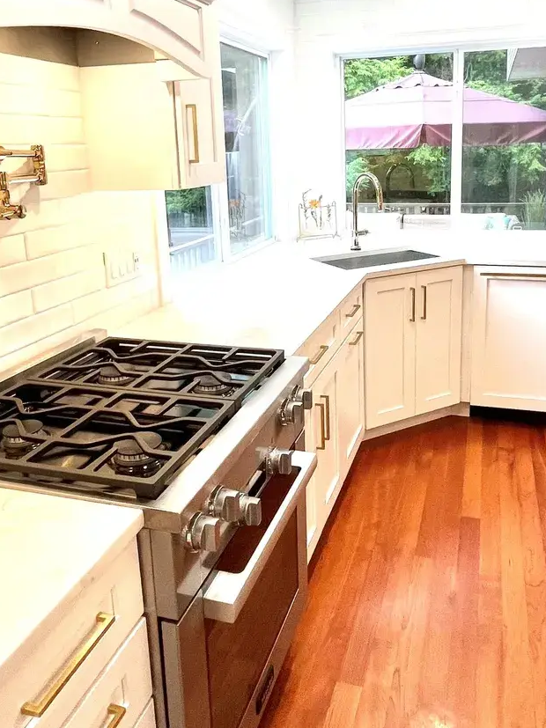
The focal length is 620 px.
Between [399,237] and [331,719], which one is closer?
[331,719]

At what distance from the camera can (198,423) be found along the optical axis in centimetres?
127

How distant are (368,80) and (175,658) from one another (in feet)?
11.3

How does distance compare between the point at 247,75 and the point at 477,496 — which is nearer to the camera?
the point at 477,496

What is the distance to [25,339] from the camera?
62.8 inches

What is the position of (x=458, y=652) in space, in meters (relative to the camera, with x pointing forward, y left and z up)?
(1.95, -0.56, -0.83)

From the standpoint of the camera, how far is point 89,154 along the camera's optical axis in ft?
5.60

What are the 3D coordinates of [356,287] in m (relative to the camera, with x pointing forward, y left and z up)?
(2.59, -0.36, 0.34)

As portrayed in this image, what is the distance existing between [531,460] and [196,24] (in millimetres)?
2452

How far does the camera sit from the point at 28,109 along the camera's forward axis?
1.50 m

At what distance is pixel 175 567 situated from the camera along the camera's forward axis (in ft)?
3.59

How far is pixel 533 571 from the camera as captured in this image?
2259 millimetres

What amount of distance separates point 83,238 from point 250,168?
5.98 ft

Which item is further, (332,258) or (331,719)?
(332,258)

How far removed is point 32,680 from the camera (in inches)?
33.8

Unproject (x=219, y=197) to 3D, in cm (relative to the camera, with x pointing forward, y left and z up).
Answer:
(286, 25, 80)

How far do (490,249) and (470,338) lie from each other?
1.63 feet

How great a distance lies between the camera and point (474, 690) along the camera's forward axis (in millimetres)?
1832

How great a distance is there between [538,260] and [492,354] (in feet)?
1.81

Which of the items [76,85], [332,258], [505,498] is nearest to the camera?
[76,85]

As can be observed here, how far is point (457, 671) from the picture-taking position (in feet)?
6.20

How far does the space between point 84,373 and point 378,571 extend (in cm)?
132

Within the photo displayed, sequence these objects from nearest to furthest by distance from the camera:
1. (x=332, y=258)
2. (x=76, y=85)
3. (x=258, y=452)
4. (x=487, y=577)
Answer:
(x=258, y=452) → (x=76, y=85) → (x=487, y=577) → (x=332, y=258)
